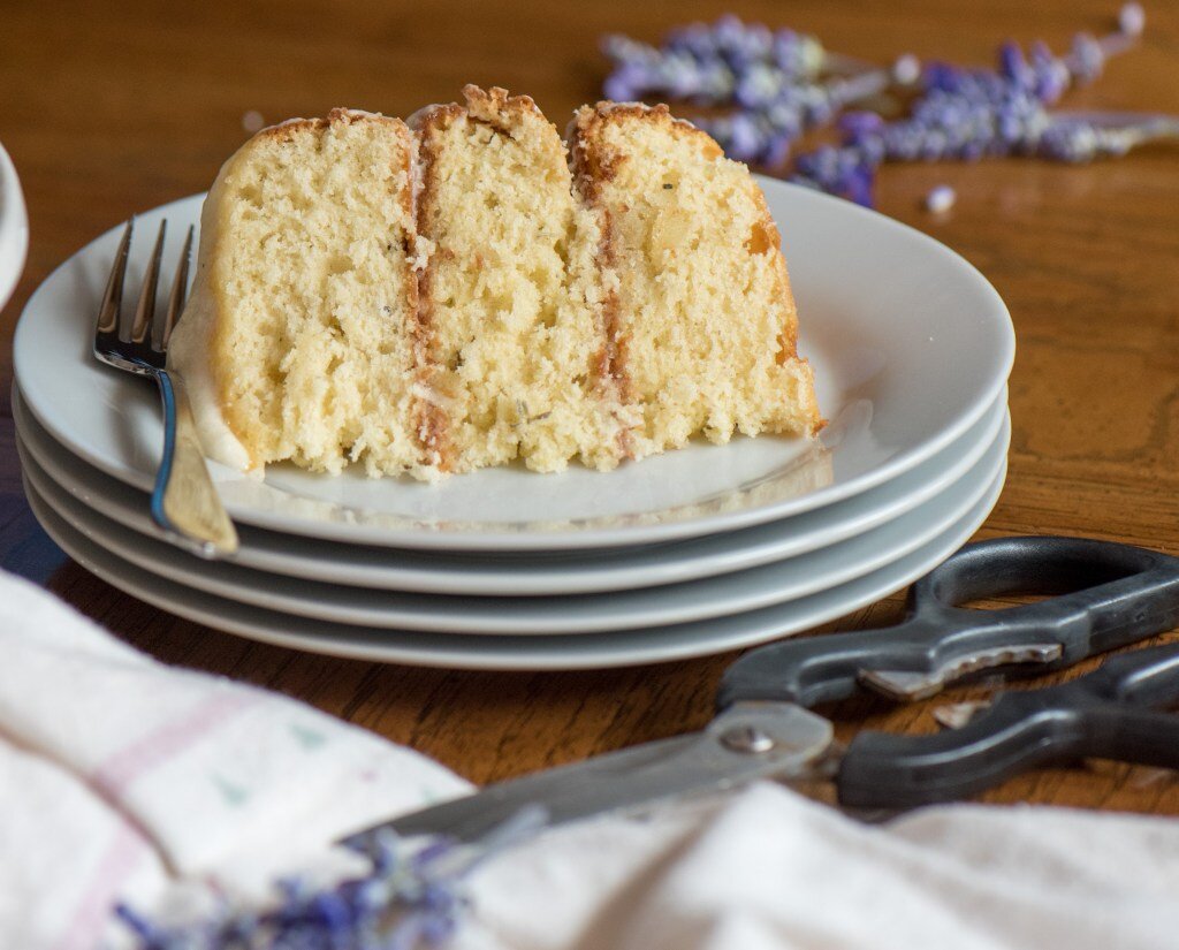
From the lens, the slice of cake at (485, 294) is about 0.48 m away.
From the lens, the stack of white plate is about 0.42 m away.
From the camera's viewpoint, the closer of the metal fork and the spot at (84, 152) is the metal fork.
